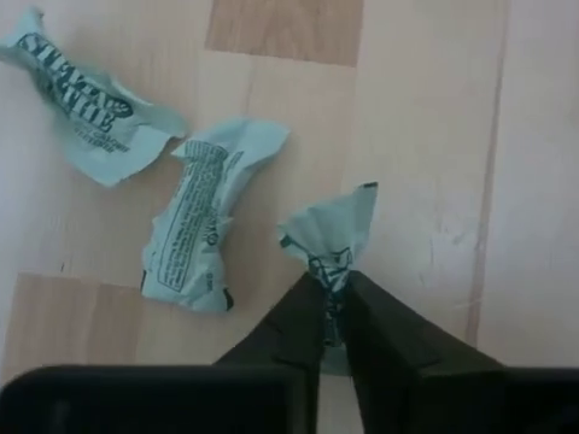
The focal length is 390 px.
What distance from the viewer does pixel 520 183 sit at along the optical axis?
0.377 ft

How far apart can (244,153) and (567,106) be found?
0.099m

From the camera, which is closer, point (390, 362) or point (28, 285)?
point (390, 362)

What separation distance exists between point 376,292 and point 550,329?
6.3cm

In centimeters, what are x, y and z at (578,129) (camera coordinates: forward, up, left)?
(11.6, 2.6, -8.7)

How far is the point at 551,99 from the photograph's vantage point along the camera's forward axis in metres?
0.117

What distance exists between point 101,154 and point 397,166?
0.087 m

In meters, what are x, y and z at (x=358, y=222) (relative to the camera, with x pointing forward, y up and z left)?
(0.105, -0.001, -0.019)

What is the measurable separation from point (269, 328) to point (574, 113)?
0.372 ft

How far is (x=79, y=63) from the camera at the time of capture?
0.120 metres

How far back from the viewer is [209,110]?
118 mm

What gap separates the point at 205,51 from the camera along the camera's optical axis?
12.0 centimetres

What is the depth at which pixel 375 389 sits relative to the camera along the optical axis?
2.96 inches

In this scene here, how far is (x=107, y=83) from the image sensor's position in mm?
114

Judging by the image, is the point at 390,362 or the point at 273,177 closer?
the point at 390,362

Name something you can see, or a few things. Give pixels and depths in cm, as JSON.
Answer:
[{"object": "sachet", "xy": [328, 276], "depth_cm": 10.1}]

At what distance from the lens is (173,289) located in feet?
0.366
